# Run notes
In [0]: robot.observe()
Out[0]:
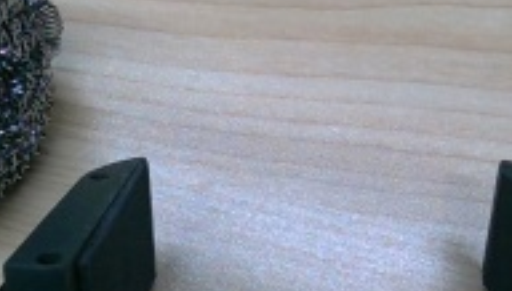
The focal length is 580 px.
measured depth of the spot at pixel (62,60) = 13.4 centimetres.
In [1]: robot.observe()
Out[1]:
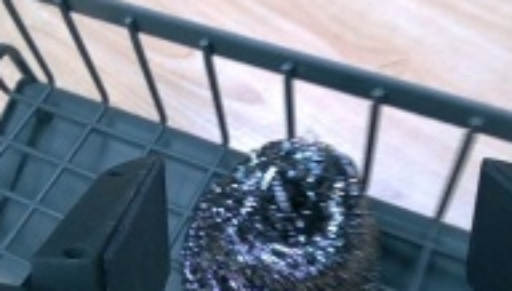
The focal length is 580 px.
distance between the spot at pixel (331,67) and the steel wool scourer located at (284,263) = 5.8 centimetres.
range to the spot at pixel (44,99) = 24.7 centimetres.
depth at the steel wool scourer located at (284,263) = 13.3 centimetres.
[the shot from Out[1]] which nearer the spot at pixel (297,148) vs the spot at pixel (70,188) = The spot at pixel (297,148).
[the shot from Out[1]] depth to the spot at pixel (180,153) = 23.4 centimetres.
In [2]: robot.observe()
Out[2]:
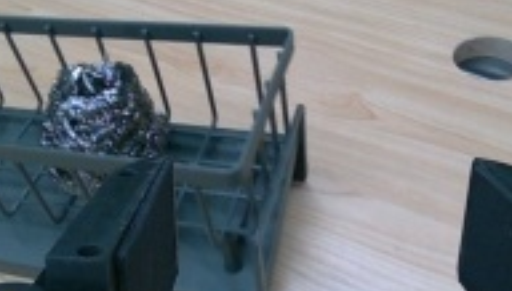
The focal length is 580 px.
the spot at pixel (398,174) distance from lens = 33.0 centimetres.
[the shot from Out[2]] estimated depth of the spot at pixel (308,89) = 39.6 centimetres.
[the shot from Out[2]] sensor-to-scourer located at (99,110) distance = 24.7 centimetres.
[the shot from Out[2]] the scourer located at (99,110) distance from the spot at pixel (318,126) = 16.0 centimetres.
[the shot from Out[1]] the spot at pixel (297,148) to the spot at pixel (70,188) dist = 11.8 centimetres.
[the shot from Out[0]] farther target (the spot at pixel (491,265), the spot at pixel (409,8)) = The spot at pixel (409,8).
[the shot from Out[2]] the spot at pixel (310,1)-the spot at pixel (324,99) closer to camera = The spot at pixel (324,99).
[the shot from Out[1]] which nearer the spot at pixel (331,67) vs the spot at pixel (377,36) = The spot at pixel (331,67).
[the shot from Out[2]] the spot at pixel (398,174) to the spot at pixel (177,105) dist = 16.0 centimetres.
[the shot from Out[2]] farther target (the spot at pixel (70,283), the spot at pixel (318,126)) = The spot at pixel (318,126).
